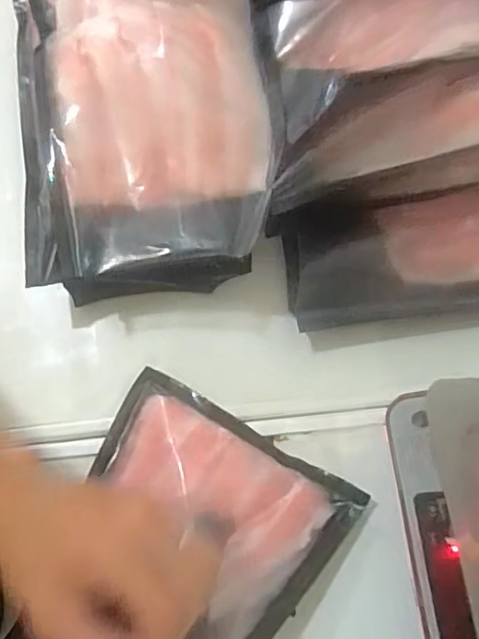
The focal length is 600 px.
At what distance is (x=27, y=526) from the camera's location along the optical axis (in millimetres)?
341

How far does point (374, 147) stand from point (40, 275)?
0.264m

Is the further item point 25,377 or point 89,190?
point 25,377

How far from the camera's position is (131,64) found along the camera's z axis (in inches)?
17.09

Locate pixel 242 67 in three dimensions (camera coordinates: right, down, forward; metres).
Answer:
(0.001, -0.197, 0.471)

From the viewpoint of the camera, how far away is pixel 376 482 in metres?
0.468

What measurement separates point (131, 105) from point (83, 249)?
0.111 metres

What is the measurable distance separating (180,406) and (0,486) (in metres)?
0.152

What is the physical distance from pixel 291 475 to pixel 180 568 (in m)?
0.145

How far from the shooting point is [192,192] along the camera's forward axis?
0.446 meters

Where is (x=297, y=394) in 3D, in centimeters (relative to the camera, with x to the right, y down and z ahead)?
(4.6, 6.0, 48.4)

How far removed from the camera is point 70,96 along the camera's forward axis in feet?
1.441

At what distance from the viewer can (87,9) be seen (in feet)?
1.456

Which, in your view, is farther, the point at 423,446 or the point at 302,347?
the point at 302,347

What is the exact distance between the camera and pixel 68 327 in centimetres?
49.7

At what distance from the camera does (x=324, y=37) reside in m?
0.473

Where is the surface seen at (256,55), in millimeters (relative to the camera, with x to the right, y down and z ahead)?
(13, -211, 484)

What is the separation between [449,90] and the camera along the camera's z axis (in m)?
0.444

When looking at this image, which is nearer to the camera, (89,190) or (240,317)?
(89,190)

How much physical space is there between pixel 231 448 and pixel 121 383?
106 millimetres

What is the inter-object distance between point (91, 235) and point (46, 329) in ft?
0.344
